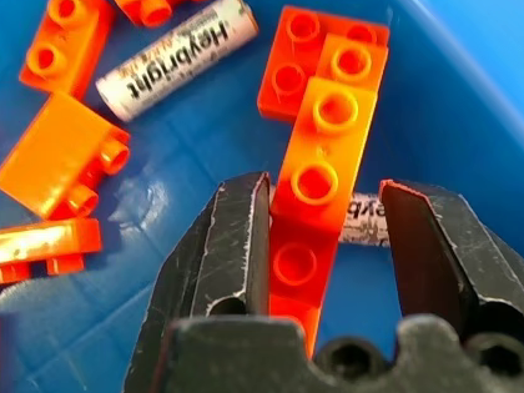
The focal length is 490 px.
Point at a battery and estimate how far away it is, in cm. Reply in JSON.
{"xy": [363, 220], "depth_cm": 13.2}
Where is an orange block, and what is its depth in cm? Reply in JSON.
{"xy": [317, 162], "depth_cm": 10.0}
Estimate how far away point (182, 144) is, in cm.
14.6
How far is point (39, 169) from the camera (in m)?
0.131
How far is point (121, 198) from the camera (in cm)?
14.5
